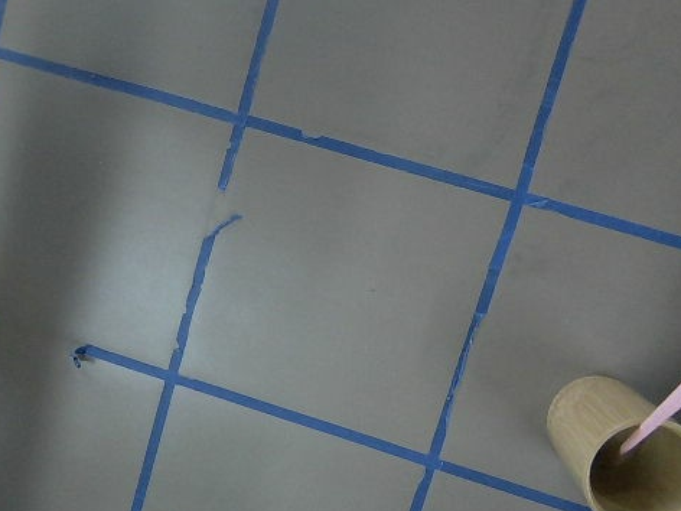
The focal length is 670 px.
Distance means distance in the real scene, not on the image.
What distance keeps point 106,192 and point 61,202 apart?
0.144 ft

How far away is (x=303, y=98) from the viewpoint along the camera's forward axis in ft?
1.88

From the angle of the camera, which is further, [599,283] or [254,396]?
[254,396]

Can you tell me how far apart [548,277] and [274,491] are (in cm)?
30.4

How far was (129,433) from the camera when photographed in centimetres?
60.8

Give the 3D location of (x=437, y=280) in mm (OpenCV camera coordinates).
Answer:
(82, 21, 567)

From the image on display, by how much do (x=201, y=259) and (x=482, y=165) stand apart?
25.4 cm

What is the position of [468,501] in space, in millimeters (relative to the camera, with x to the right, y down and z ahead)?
(111, 213, 573)

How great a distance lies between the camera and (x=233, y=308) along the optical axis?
1.934ft

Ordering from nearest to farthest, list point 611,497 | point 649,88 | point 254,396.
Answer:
point 611,497 < point 649,88 < point 254,396

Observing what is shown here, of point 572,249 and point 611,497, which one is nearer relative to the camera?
point 611,497

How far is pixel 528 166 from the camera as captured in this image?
0.55m

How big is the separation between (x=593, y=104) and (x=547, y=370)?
0.22m

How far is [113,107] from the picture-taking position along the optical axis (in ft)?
1.95

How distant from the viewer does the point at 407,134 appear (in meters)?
0.56

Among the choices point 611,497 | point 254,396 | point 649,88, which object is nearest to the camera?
point 611,497

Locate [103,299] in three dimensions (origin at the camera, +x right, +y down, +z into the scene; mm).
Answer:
(-215, 40, 604)

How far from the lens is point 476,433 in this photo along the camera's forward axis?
22.40 inches

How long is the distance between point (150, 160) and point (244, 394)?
0.22 metres

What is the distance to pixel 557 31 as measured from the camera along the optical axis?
546mm

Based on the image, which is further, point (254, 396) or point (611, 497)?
point (254, 396)

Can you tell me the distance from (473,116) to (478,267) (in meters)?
0.12

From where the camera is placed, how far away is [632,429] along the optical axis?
46.4 centimetres
